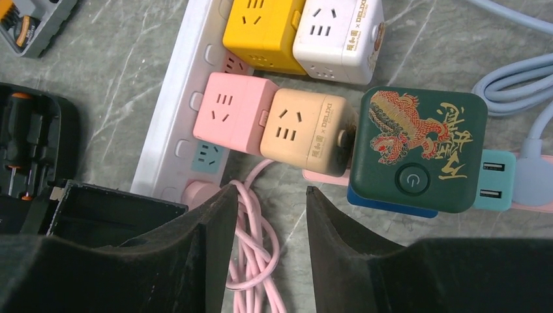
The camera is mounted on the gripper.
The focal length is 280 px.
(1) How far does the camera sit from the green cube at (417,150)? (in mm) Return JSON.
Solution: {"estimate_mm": 132}
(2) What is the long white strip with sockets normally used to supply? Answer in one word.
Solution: Electricity
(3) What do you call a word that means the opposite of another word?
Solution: An antonym
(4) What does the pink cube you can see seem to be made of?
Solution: It seems to be made of plastic.
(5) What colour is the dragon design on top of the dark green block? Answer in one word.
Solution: Red
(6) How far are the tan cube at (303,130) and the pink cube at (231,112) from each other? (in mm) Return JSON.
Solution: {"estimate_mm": 60}
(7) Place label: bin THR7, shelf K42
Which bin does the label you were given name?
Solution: Bin THR7
